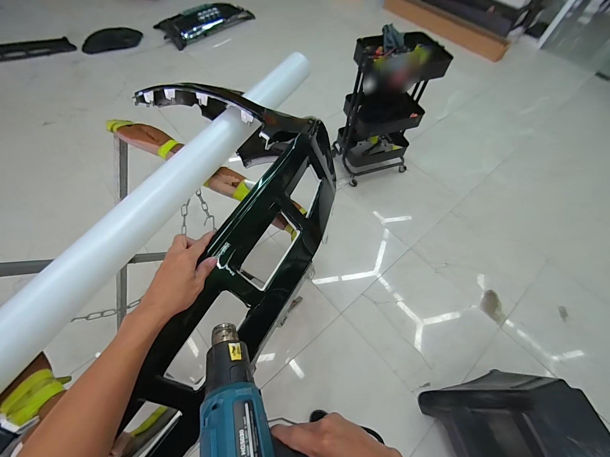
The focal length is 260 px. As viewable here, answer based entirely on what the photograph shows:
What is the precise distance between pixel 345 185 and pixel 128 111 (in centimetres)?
181.3

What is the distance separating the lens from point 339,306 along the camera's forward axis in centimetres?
139.5

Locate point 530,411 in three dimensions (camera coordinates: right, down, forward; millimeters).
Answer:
(737, 598, 861)

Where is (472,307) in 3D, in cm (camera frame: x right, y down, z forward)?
(90.3, 42.4, 141.9)

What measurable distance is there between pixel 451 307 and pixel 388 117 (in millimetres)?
1154

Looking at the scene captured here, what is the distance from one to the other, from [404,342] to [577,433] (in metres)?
0.620

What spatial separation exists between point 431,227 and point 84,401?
1.731 m

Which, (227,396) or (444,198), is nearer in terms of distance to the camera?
(227,396)

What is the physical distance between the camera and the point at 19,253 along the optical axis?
5.001 feet

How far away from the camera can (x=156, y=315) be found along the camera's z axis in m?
0.314

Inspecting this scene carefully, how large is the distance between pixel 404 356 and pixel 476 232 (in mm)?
851

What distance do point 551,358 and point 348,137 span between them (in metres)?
1.620

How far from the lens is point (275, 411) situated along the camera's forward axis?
115.3 cm

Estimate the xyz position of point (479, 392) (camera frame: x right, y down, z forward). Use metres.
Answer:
(0.695, 0.651, 1.047)

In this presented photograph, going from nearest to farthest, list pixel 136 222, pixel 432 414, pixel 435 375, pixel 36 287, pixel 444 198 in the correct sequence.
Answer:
pixel 36 287 < pixel 136 222 < pixel 432 414 < pixel 435 375 < pixel 444 198

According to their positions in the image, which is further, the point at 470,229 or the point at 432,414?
the point at 470,229

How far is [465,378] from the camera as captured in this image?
1.241 meters

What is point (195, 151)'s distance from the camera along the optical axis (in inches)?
22.93

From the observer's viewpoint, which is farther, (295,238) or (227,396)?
(295,238)

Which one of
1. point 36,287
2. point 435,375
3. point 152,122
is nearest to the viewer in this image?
point 36,287

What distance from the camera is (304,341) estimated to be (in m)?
1.269

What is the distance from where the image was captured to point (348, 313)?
1.387 meters

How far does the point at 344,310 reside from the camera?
1.392 metres
